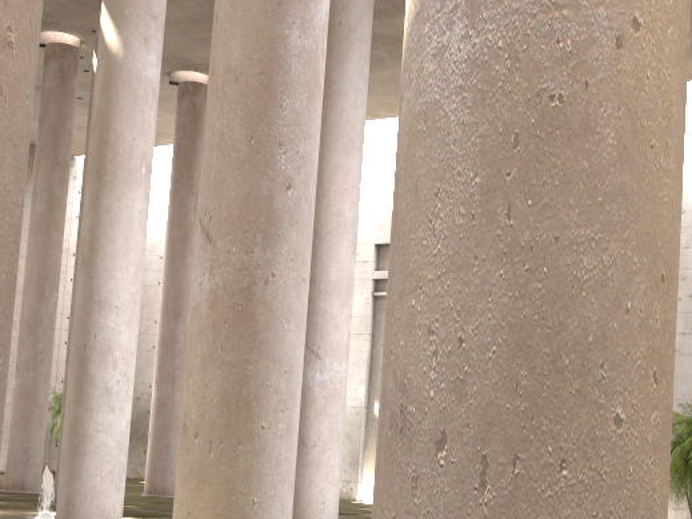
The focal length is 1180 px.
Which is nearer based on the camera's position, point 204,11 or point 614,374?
point 614,374

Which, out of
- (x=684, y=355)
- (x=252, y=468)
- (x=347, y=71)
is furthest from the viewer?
(x=684, y=355)

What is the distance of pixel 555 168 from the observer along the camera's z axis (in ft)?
9.55

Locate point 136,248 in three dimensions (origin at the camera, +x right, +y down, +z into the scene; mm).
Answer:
(-2593, -122, 14924)

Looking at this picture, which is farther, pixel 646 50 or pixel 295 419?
pixel 295 419

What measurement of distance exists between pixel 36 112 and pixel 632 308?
3385cm

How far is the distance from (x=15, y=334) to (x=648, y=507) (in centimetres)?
3681

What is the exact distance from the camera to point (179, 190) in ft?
97.5

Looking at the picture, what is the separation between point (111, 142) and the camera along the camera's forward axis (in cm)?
1495

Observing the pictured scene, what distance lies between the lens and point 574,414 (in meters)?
2.82

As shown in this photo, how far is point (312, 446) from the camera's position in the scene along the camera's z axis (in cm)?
1720

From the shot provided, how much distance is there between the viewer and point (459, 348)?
291cm

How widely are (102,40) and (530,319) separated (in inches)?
522

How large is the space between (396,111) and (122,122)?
1765 cm

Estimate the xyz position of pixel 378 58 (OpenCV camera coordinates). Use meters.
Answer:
(0.76, -4.65, 27.89)

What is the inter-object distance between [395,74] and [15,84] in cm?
2565

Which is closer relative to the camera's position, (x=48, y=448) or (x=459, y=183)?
(x=459, y=183)

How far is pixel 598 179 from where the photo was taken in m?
2.92

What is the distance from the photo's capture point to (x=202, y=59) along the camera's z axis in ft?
95.4

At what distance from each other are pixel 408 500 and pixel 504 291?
0.58 metres

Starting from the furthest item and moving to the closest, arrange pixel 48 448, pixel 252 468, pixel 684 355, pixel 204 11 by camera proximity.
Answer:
pixel 48 448, pixel 684 355, pixel 204 11, pixel 252 468

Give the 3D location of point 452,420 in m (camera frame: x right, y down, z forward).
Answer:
(0.26, 0.40, 2.88)

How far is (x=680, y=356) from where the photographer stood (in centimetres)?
2815
